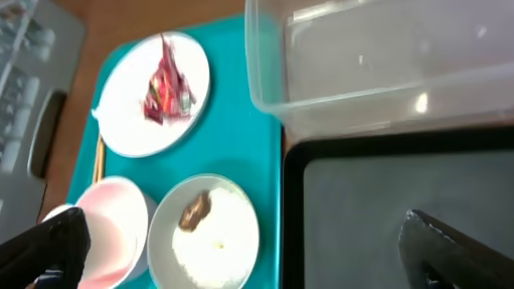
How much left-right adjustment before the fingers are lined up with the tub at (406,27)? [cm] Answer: Approximately 18.2 centimeters right.
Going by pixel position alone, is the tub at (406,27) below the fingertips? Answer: No.
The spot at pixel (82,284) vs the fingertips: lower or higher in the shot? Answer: The spot at pixel (82,284) is lower in the shot.
